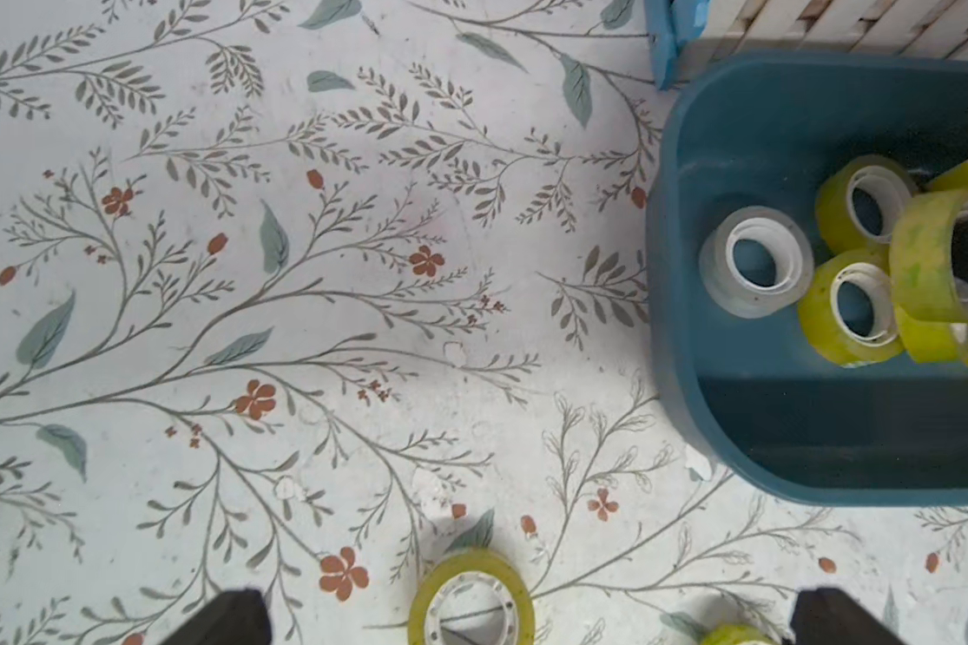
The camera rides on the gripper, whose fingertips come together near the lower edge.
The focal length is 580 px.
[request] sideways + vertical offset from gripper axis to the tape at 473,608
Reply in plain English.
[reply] The sideways and vertical offset from the gripper's axis to the tape at 473,608 is 1.1 inches to the left and 4.9 inches down.
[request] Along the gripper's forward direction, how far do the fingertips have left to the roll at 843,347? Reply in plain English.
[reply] In the gripper's forward direction, the gap from the tips to the roll at 843,347 measures 6.3 inches.
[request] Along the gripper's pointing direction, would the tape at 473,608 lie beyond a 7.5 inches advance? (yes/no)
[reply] No.
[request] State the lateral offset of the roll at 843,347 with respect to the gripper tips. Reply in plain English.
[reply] Compared with the fingertips, the roll at 843,347 sits off to the side by 5.3 inches to the right.
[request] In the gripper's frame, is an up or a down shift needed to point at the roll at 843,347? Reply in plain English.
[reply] To aim directly at the roll at 843,347, the end effector must shift, in its own frame, down.
